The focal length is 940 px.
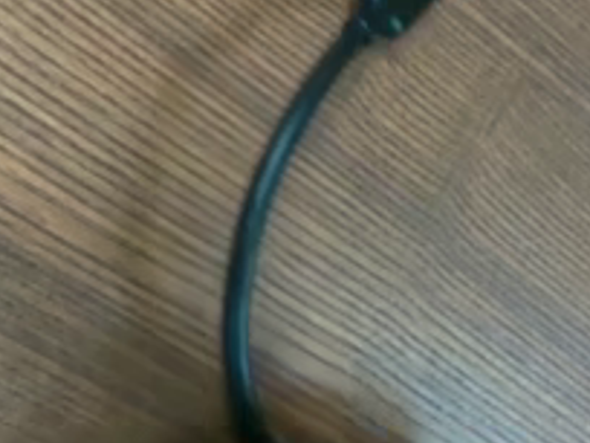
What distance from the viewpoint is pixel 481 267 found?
0.800ft

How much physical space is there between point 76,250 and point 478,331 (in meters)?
0.108

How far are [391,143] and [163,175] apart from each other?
58 mm

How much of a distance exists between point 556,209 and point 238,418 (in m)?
0.101

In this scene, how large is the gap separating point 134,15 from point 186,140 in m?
0.029

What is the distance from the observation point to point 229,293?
210mm

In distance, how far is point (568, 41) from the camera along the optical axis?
249 mm

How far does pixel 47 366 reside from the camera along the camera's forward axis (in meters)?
0.192

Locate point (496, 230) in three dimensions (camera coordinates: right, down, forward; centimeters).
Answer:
(4.9, 0.2, 24.5)

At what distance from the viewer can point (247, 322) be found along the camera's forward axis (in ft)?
0.698

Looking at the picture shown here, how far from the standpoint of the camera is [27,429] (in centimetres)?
19.2

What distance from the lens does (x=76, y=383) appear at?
0.196 m

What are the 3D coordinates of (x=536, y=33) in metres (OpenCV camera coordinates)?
(0.059, -0.047, 0.244)

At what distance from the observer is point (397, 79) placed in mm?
226

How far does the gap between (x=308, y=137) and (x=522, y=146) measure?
0.200 ft

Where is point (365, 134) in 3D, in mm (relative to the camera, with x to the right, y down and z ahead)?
(16, -20, 223)

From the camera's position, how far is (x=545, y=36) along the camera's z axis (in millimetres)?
245

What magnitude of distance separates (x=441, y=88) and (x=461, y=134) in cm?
1.3
